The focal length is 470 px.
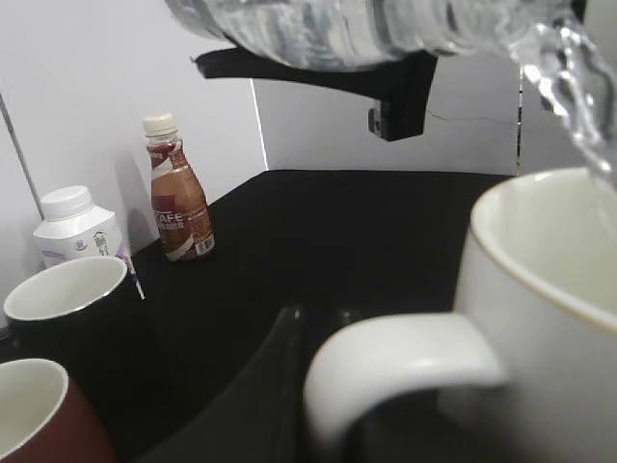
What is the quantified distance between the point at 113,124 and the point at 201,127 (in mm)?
152

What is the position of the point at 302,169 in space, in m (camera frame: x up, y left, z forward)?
(0.078, 0.011, 0.796)

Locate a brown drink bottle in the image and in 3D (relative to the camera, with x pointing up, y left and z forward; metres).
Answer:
[178, 198], at (0.019, 0.137, 0.503)

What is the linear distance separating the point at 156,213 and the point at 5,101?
16.9 centimetres

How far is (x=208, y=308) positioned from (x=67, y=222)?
14.1 centimetres

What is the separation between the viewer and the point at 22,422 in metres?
0.261

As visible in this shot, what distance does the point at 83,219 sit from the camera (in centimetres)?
41.4

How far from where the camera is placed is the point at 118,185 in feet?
1.775

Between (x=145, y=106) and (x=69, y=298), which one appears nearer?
(x=69, y=298)

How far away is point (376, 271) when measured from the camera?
1.504ft

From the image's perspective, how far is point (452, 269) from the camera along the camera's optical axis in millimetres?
446

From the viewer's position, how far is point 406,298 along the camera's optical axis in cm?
41.2

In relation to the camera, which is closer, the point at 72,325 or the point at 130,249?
the point at 72,325

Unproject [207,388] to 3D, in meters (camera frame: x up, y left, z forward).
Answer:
(-0.123, 0.072, 0.339)

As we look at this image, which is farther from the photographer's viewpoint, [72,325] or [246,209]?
[246,209]

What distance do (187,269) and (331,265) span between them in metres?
0.155

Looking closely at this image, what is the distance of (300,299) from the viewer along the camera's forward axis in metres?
0.430

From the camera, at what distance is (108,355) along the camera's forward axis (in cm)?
32.1
